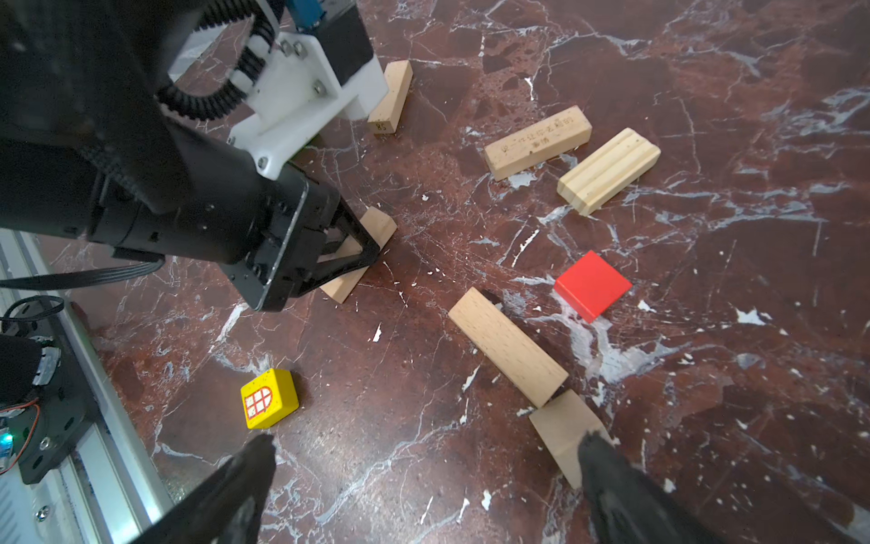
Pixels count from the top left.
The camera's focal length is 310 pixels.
Input: If the wrist camera were rolled a half turn about its viewing axis before the shot, which side of the pale bar would the yellow cube at pixel (270,398) appear on, right or left?
Output: right
Input: If someone at the camera is told to take the rightmost of the two, which do they pick, the pale bar or the yellow cube at pixel (270,398)?
Output: the pale bar
Input: Quick one, camera's view: which side of the red cube at pixel (592,284) is closer to the gripper, left or right?
Output: left
